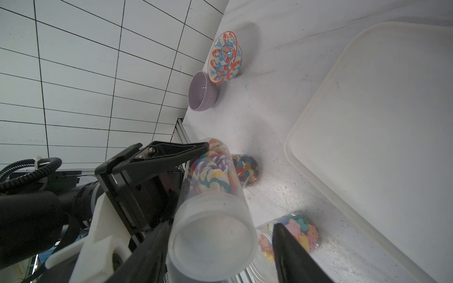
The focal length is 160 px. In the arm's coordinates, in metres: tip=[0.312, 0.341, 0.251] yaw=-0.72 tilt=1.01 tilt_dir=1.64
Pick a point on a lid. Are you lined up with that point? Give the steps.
Lid: at (210, 235)
Where the gripper would land, going straight down: (227, 229)
Error right in the picture ≈ -0.005 m
Error up in the picture ≈ -0.003 m
Picture right, in the arm's axes = (cos(yaw), sin(yaw)) = (cos(-0.72), sin(-0.72)) = (0.752, -0.659)
Picture up, in the arm's axes = (-sin(yaw), cos(yaw)) = (0.659, 0.752)
Move = error right · picture right + error up · picture up = -0.005 · (0.752, -0.659) + (-0.003) · (0.659, 0.752) = (-0.006, 0.001) m
Target = tip + move = (0.312, 0.341) + (-0.006, 0.001) = (0.306, 0.342) m
Distance to move = √((-0.006)² + 0.001²) = 0.006 m
Lined up (within 0.02 m)? 0.006 < 0.02, so yes
